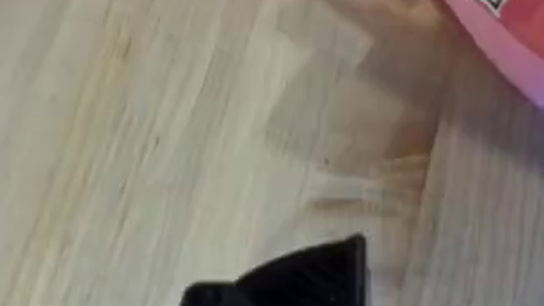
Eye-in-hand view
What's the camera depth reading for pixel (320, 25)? 29.7 cm
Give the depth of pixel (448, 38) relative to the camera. 28.0 cm
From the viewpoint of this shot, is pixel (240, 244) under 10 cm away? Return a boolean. False
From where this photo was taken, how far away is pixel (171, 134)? 29.2 cm
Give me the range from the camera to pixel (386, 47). 28.5 cm
